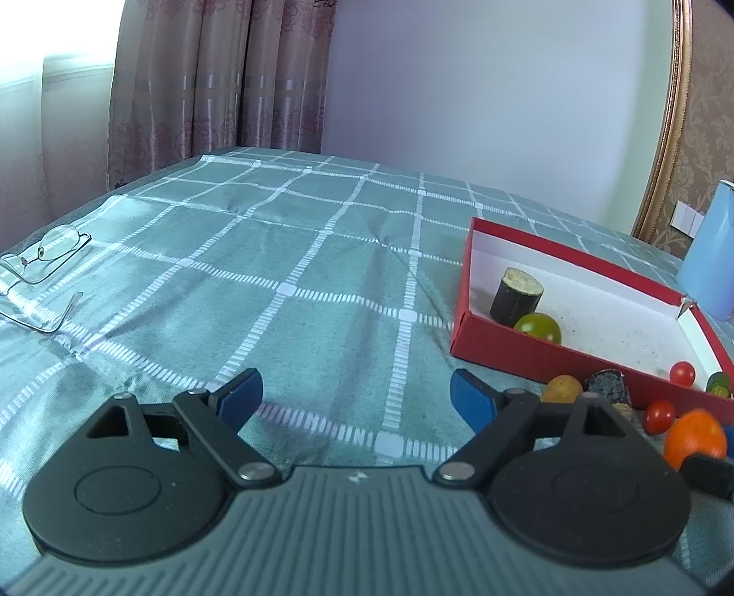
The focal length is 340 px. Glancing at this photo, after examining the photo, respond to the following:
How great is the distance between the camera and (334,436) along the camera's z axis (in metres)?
0.15

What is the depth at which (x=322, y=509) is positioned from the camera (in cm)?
5.2

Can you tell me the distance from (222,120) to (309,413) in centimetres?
86.7

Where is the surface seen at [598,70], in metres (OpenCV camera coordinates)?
(0.784, -0.716, 0.722)

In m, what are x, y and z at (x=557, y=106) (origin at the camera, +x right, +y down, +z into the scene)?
(0.651, -0.604, 0.856)

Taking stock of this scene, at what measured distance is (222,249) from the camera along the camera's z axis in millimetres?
277

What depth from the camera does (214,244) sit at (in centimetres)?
28.2

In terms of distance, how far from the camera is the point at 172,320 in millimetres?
194

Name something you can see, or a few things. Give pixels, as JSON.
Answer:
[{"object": "pale blue container", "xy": [711, 257]}]

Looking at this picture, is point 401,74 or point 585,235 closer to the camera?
point 585,235

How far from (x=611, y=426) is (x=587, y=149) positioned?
117.2cm

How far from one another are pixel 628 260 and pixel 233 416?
1.994 ft

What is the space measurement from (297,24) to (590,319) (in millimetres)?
1224

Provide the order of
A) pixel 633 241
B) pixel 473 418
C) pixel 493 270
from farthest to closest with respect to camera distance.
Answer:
pixel 633 241
pixel 493 270
pixel 473 418

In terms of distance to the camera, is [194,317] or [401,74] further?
[401,74]

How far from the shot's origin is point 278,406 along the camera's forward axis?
156 mm

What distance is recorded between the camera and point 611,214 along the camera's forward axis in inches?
35.96

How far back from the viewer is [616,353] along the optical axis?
22.5cm
